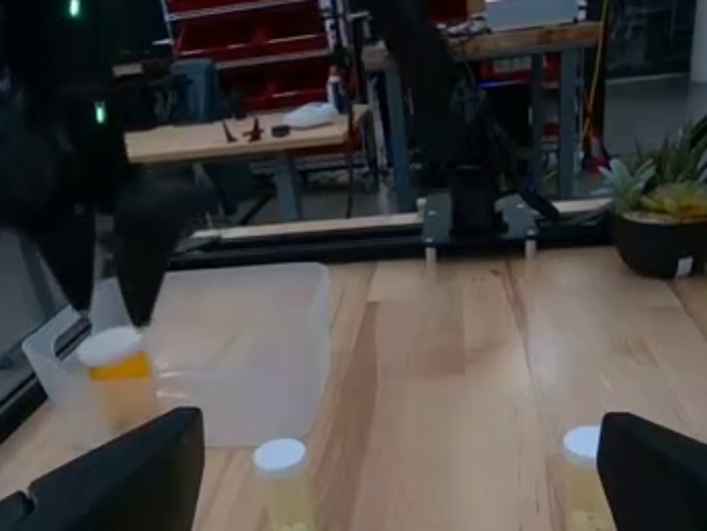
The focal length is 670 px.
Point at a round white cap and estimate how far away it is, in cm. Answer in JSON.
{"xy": [279, 456], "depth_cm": 32.8}
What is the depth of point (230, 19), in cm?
343.0
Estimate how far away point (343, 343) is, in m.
0.570
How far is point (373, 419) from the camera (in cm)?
45.8
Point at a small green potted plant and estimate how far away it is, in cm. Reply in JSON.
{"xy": [681, 222], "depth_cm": 57.9}
